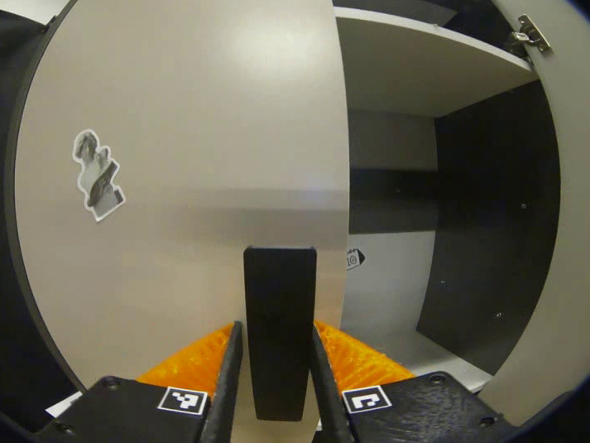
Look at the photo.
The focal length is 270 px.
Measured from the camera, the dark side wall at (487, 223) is 28.3 cm away.
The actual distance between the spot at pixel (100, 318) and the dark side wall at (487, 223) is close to 42.4 cm.
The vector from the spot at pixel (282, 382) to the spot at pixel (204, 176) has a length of 14.1 cm.
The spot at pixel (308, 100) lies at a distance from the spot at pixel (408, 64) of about 17.6 cm.
